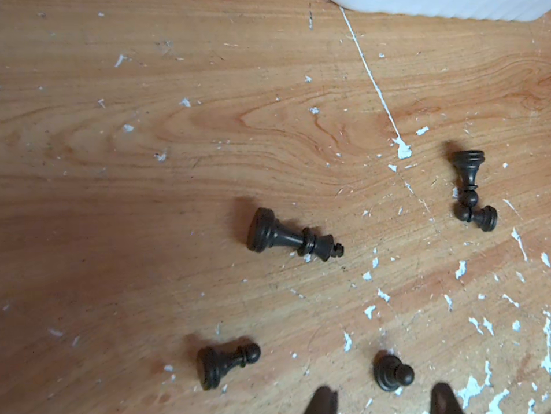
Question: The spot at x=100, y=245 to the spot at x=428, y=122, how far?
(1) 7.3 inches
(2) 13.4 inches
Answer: (1) 7.3 inches

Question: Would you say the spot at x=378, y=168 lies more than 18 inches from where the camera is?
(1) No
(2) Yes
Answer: (1) No

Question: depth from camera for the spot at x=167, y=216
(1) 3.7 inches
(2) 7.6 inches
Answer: (2) 7.6 inches

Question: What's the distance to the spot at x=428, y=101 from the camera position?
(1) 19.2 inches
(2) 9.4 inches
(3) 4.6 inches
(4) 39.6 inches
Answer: (2) 9.4 inches

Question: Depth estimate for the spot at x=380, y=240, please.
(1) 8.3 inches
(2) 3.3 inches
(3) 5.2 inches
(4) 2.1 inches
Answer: (1) 8.3 inches

